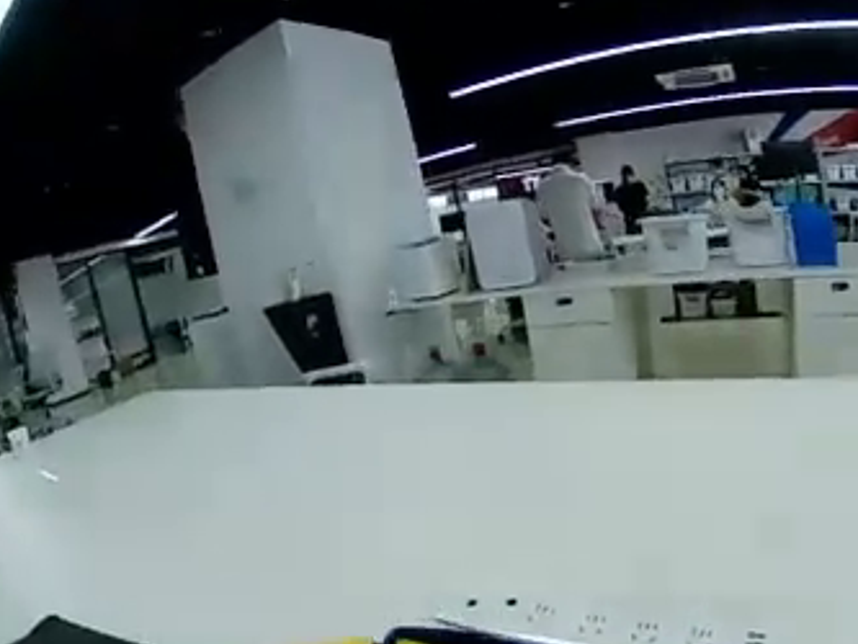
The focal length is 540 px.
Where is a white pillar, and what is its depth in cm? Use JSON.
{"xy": [300, 127], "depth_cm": 259.3}
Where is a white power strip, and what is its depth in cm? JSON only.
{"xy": [666, 637], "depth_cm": 32.1}
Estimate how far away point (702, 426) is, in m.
0.627
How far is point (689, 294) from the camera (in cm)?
379.4
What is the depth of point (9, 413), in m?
4.510
